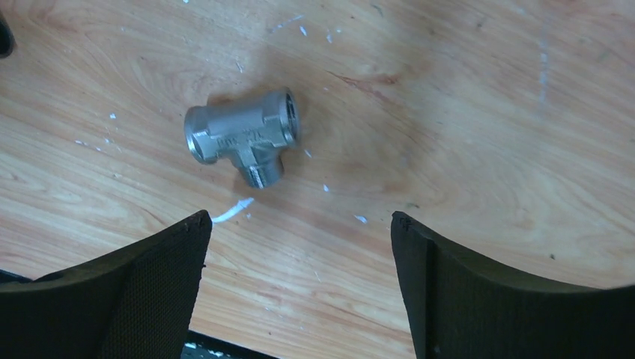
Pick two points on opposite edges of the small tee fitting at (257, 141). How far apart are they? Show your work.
Real span ≈ 4.5 cm
Edges: (192, 154), (298, 133)
Span in the image = √((298 − 192)² + (154 − 133)²) = 108 px
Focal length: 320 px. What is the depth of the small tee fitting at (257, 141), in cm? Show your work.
Depth = focal length × real span ÷ span in the image = 320 × 4.5 ÷ 108 = 13.3 cm
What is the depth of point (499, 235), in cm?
17.2
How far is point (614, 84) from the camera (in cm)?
13.3
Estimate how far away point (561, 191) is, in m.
0.16
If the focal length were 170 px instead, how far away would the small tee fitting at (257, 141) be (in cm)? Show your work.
Depth = focal length × real span ÷ span in the image = 170 × 4.5 ÷ 108 = 7.1 cm
